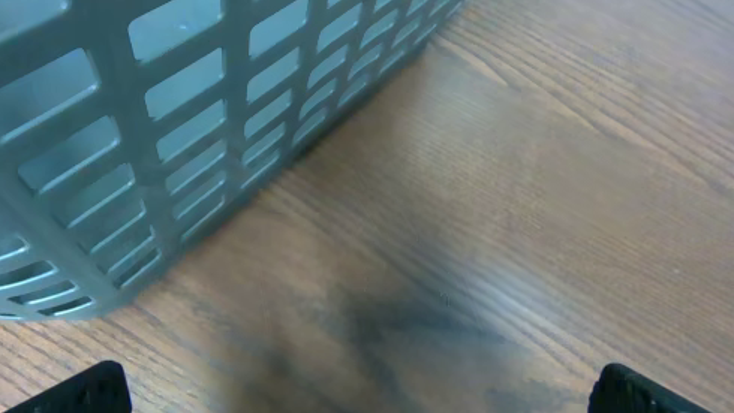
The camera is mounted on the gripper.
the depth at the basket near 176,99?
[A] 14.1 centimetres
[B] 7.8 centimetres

A

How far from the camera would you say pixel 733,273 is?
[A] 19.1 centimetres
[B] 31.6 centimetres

B

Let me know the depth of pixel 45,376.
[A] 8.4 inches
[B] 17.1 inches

A

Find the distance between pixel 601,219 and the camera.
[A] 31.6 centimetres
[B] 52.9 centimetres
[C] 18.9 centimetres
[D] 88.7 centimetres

A

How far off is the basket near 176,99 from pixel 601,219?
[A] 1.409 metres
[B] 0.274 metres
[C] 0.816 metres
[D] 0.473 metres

B

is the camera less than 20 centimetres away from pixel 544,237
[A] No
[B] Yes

A

